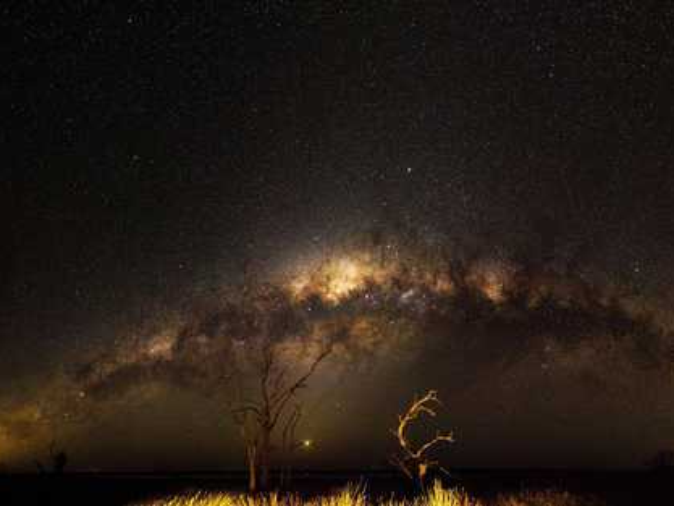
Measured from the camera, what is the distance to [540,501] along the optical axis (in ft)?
68.9

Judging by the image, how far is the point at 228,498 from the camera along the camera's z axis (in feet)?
60.9

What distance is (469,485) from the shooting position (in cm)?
4672

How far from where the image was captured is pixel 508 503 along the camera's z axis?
66.0 feet

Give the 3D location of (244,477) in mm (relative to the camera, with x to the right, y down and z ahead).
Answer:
(-8255, 20101, 69910)

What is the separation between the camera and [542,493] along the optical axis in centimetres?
2373

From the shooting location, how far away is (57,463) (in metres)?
36.6

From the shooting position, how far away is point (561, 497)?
897 inches

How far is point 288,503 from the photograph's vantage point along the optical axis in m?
17.2

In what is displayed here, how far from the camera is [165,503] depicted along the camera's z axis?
18.5 metres
